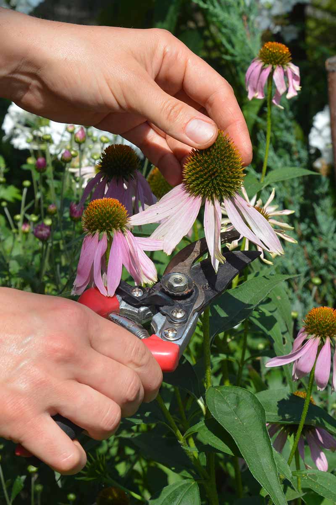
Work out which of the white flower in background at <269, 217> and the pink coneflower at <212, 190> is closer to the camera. the pink coneflower
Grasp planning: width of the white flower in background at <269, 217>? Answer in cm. 5cm
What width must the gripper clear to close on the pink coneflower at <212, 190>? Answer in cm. 9cm
